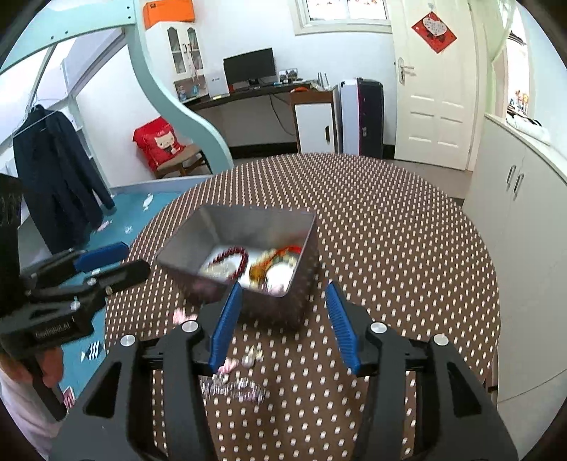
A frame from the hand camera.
How much distance separates the camera from point (330,72)?
(a) 0.91 meters
(b) 1.60 meters
Answer: (b) 1.60 meters
So which is further, point (218,123) or point (268,221)?
(a) point (268,221)
(b) point (218,123)
Answer: (b) point (218,123)
Point (372,183) and point (278,176): distance?
(a) 0.18 meters
(b) 0.09 meters
(c) 0.12 meters
Answer: (a) 0.18 meters
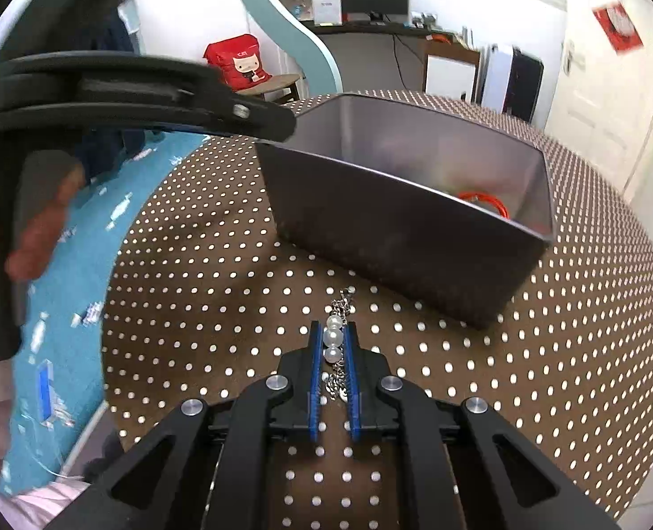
How much distance separates the camera from point (514,207)?
(a) 0.31 meters
(b) 0.15 meters
Answer: (b) 0.15 meters
So which is further, point (316,109) or point (184,395)?
(a) point (316,109)
(b) point (184,395)
Answer: (a) point (316,109)
Point (316,109) and point (397,418): distance?
(a) 0.17 meters
(b) 0.35 meters
Answer: (a) 0.17 meters
